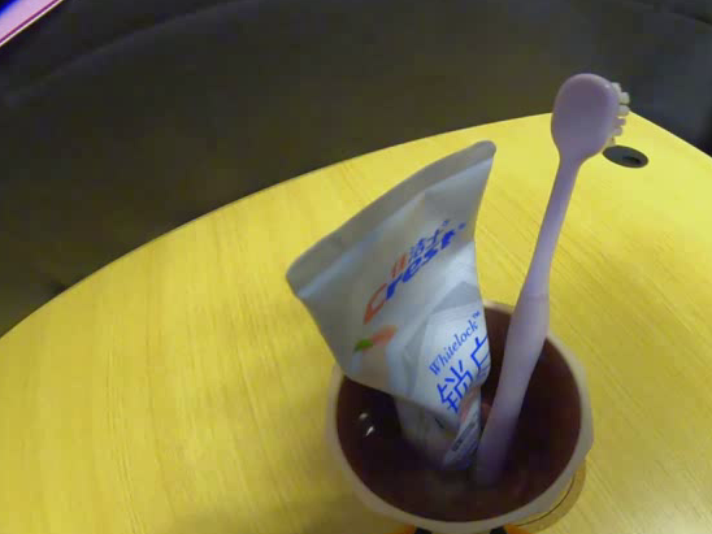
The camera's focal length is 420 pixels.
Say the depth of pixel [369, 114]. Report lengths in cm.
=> about 39 centimeters
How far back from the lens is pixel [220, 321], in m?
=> about 0.32 meters
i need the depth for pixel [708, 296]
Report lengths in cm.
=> about 24 centimeters
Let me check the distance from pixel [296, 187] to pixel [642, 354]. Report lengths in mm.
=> about 364 millimeters
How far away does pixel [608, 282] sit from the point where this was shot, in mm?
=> about 271 millimeters
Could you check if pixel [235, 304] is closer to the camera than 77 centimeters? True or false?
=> true
